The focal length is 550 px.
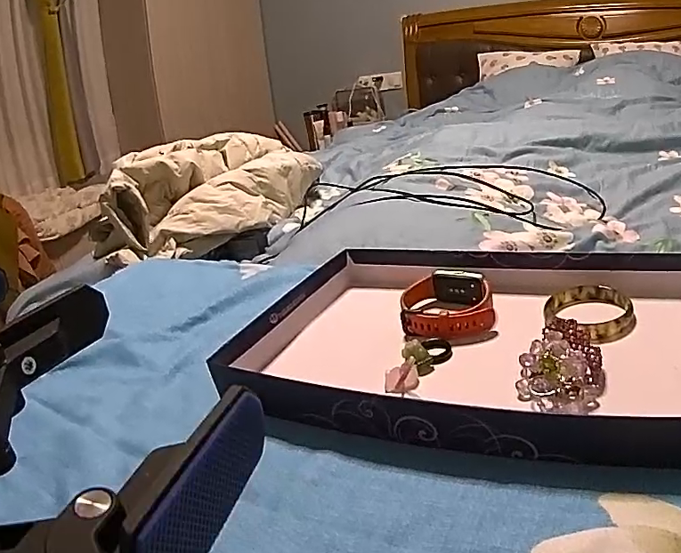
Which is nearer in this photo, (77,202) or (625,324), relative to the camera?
(625,324)

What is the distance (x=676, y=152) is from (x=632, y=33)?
3.753 ft

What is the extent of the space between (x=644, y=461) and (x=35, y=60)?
2.909 meters

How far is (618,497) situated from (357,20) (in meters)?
2.818

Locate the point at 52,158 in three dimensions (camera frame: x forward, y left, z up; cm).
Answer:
(247.1, 150.2, 54.6)

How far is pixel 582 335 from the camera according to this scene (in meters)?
0.302

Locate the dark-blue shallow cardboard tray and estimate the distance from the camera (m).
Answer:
(480, 428), 0.246 m

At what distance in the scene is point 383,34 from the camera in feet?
8.478

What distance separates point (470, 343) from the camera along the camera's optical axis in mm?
349

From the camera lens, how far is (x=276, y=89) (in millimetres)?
3106

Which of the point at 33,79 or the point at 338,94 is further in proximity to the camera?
the point at 338,94

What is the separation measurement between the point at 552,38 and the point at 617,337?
2.143 m

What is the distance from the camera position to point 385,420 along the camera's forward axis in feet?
0.900

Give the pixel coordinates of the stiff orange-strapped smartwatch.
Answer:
[448,312]

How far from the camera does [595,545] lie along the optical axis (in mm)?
184

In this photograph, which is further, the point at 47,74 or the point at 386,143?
the point at 47,74

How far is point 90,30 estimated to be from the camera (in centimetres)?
245.5

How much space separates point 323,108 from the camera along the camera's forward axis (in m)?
2.897

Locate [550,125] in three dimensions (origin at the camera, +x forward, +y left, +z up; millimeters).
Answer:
(1157, -475, 349)
